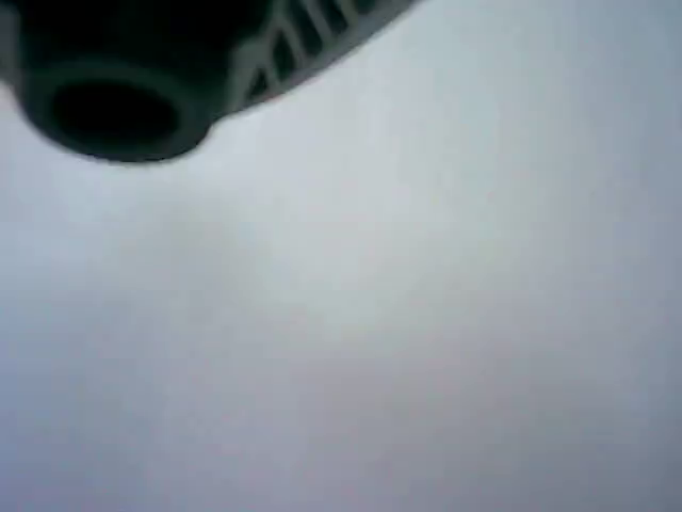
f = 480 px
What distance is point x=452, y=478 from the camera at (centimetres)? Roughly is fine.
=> 20
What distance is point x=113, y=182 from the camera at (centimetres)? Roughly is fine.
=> 17
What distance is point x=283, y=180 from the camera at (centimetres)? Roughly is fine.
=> 17
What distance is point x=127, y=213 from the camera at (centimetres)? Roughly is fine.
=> 18
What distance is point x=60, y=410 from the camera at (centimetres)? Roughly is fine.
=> 20
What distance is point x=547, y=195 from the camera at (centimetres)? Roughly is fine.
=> 17
